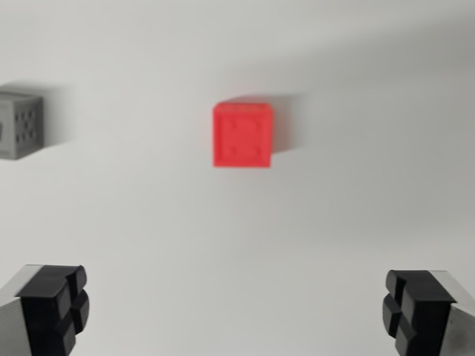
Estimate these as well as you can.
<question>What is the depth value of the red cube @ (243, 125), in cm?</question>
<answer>It's roughly 33.9 centimetres from the lens.</answer>
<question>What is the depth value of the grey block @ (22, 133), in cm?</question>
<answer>Its depth is about 35.5 centimetres.</answer>
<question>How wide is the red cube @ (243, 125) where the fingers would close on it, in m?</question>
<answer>0.053 metres wide.</answer>
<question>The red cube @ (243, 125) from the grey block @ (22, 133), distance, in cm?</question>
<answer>They're about 20.7 centimetres apart.</answer>
